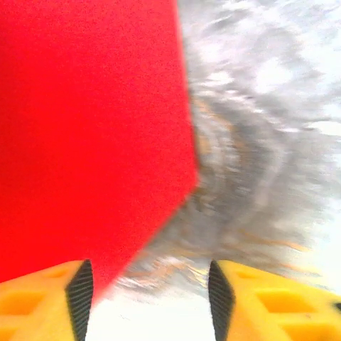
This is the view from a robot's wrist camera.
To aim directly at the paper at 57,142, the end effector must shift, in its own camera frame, up.
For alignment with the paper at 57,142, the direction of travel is left.
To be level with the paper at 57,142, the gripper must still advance 3.0 cm.
